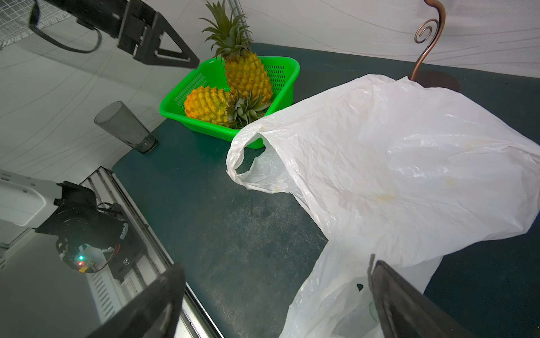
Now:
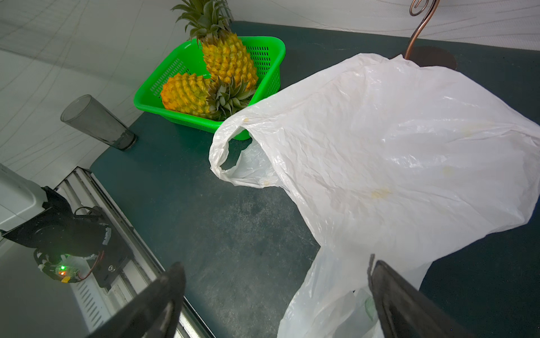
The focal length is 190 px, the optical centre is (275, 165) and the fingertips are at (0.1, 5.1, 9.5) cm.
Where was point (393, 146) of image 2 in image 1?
[398, 157]
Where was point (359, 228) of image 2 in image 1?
[365, 225]
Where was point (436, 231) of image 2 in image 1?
[436, 232]
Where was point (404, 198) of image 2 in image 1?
[407, 202]
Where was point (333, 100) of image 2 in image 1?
[343, 113]
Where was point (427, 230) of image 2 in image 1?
[428, 231]
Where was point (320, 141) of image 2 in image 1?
[330, 149]
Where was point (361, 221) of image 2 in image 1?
[367, 219]
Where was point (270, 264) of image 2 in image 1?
[278, 266]
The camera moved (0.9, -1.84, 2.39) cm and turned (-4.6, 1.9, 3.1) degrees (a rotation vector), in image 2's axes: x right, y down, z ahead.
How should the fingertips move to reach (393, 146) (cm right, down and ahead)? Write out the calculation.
In image 1: (398, 157)
Lens distortion: small, but non-square pixels can throw off triangulation
Depth ≈ 25.3 cm
Right of the camera ≈ 15.6 cm
Down from the camera ≈ -2.3 cm
Offset = (right, down, depth) − fingertips = (15.6, -2.3, 25.3) − (0.1, 5.1, 9.5) = (15.5, -7.4, 15.8) cm
If I closed now, would that point be between the fingertips? no
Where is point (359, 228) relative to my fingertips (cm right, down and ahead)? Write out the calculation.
In image 1: (365, 225)
Lens distortion: small
Without the rotation = (365, 225) rotated by (4.6, -1.9, -3.1) degrees = (358, 203)
Disparity in y = 203 − 228 = -25 px
Pixels from centre = 203 − 165 = 38 px
Depth = (focal length × move down − pixels from centre × move ahead) / disparity = (190 × (-1.84) − 38 × 2.39) / (-25) = (-349.6 − 90.82) / (-25) = -440.42 / (-25) = 17.6 cm
Right of the camera ≈ 7.8 cm
Down from the camera ≈ 5.5 cm
Offset = (right, down, depth) − fingertips = (7.8, 5.5, 17.6) − (0.1, 5.1, 9.5) = (7.7, 0.4, 8.1) cm
If I closed now, would that point be between the fingertips? no
